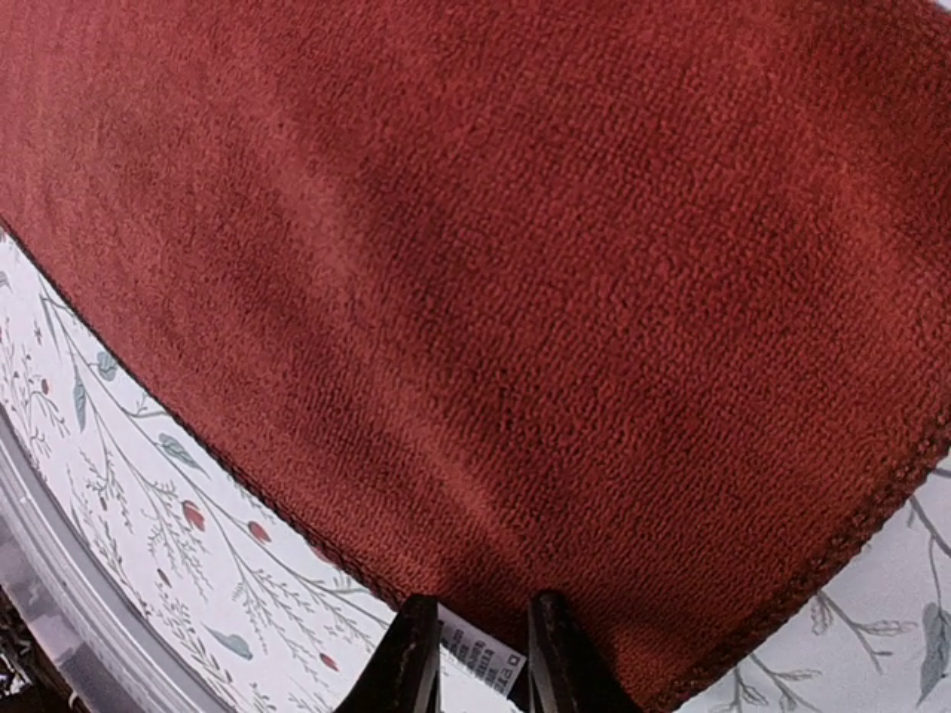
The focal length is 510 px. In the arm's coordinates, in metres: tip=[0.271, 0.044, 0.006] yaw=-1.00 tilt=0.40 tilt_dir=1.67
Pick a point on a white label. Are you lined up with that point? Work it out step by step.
White label: pixel (483, 654)
Where the gripper would land: (487, 607)
Error right in the picture ≈ 0.000 m
Error up in the picture ≈ -0.013 m
Picture right, in the arm's axes = (cos(yaw), sin(yaw)) = (cos(-1.00), sin(-1.00)) = (0.540, -0.841)
Picture up, in the arm's axes = (-sin(yaw), cos(yaw)) = (0.841, 0.540)
Move = error right × picture right + error up × picture up = 0.000 × (0.540, -0.841) + (-0.013) × (0.841, 0.540) = (-0.011, -0.007) m
New position = tip + move = (0.271, 0.044) + (-0.011, -0.007) = (0.260, 0.037) m
Distance to move = √((-0.011)² + (-0.007)²) = 0.013 m
Lined up (within 0.02 m)? 0.013 < 0.02, so yes
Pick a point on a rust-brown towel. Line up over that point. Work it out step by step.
Rust-brown towel: pixel (559, 293)
Where the gripper would land: (487, 607)
Error right in the picture ≈ 0.012 m
Error up in the picture ≈ 0.063 m
Picture right, in the arm's axes = (cos(yaw), sin(yaw)) = (cos(-1.00), sin(-1.00)) = (0.540, -0.841)
Picture up, in the arm's axes = (-sin(yaw), cos(yaw)) = (0.841, 0.540)
Move = error right × picture right + error up × picture up = 0.012 × (0.540, -0.841) + 0.063 × (0.841, 0.540) = (0.059, 0.024) m
New position = tip + move = (0.271, 0.044) + (0.059, 0.024) = (0.330, 0.068) m
Distance to move = √(0.059² + 0.024²) = 0.064 m
Lined up already (within 0.02 m)? 0.064 ≥ 0.02, so no
